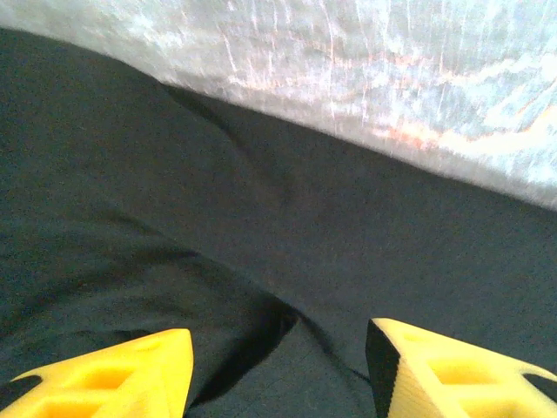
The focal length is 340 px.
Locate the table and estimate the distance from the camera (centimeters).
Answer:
[392,61], 15.7 centimeters

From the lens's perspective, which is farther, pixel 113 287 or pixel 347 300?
pixel 347 300

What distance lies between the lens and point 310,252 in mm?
175

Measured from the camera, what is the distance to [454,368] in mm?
71

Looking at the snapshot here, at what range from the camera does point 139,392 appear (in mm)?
62

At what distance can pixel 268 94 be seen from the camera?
149 mm

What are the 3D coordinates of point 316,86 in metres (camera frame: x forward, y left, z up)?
(0.153, -0.019, 0.055)

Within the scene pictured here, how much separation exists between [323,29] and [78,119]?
108 millimetres

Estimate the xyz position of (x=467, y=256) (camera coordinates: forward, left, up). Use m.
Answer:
(0.199, -0.113, -0.027)

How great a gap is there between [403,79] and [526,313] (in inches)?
6.57

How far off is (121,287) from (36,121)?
0.250 feet

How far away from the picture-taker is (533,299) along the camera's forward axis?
212mm

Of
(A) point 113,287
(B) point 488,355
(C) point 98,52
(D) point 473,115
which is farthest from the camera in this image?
(D) point 473,115

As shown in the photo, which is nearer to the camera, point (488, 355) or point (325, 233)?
point (488, 355)

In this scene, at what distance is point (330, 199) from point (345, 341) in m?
0.07

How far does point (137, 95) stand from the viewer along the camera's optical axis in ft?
0.45

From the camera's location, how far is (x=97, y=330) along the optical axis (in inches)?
5.82

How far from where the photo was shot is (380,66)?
15.6cm
